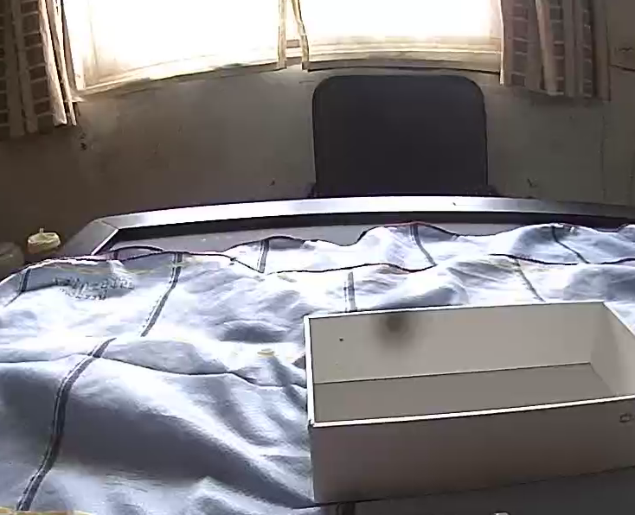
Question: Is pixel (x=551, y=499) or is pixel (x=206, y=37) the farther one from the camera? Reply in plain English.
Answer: It would be pixel (x=206, y=37).

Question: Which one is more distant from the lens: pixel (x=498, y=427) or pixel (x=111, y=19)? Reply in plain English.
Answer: Pixel (x=111, y=19) is further away.

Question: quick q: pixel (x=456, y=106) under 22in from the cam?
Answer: No.

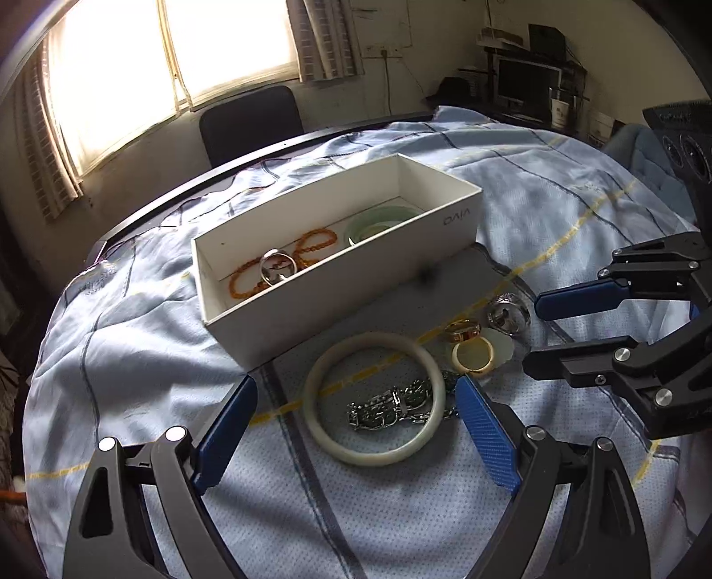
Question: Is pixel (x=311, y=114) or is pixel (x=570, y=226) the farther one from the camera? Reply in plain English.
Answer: It would be pixel (x=311, y=114).

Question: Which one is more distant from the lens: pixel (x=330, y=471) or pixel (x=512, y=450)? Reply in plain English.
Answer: Pixel (x=330, y=471) is further away.

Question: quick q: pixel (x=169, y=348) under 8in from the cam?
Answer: Yes.

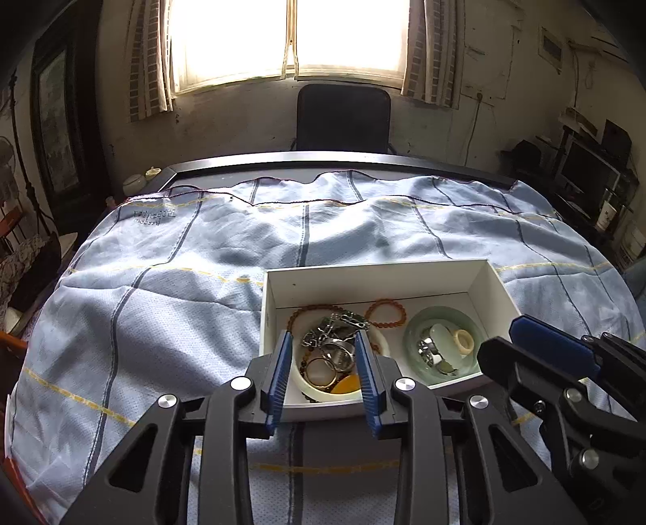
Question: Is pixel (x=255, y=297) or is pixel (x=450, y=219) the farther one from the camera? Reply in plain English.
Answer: It would be pixel (x=450, y=219).

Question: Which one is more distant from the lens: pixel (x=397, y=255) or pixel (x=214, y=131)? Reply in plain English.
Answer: Pixel (x=214, y=131) is further away.

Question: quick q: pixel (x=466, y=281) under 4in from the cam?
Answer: No.

